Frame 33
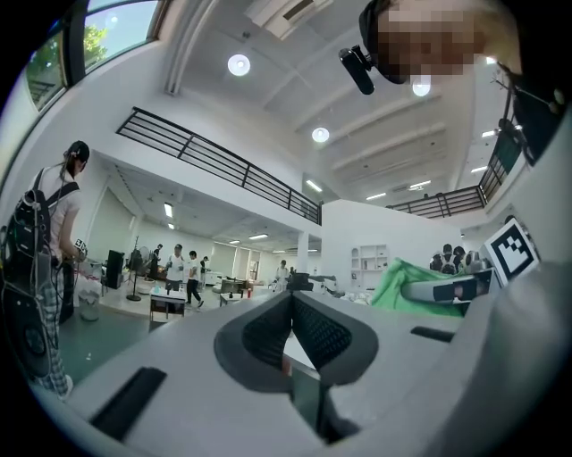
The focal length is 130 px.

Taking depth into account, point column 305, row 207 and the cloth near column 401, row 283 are 4.42 m apart.
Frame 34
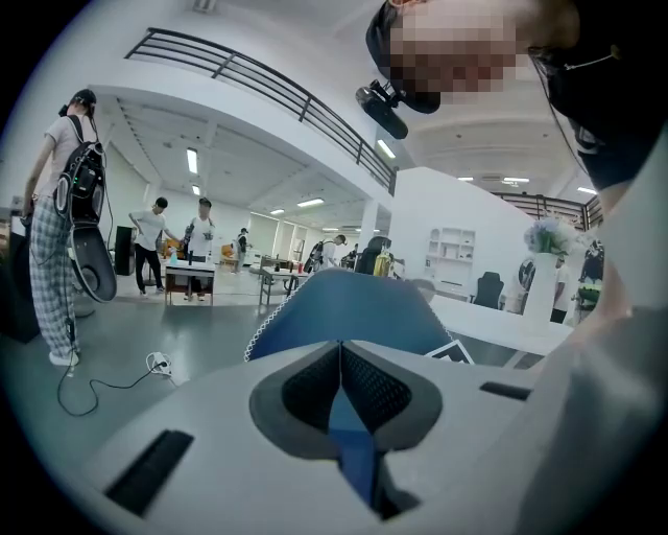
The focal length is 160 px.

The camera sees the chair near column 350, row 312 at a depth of 0.30 m.
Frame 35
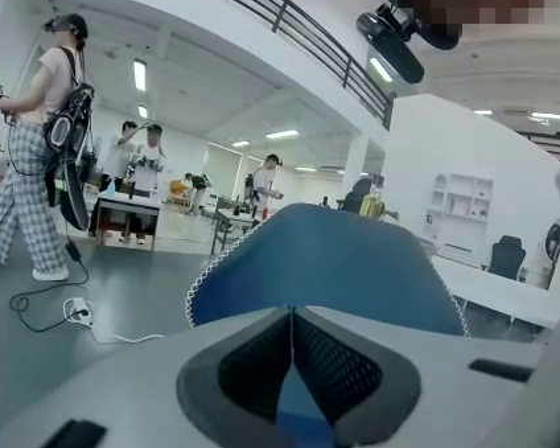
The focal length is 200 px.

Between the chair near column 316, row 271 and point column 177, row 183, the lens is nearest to the chair near column 316, row 271.
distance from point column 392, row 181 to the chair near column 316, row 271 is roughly 3.87 m
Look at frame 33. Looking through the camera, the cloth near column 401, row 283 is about 0.15 m away.
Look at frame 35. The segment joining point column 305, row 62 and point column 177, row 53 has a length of 1.89 m.
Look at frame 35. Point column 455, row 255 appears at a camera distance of 2.34 m.
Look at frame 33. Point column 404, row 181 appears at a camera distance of 5.63 m.
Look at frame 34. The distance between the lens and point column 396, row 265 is 3.24 m.
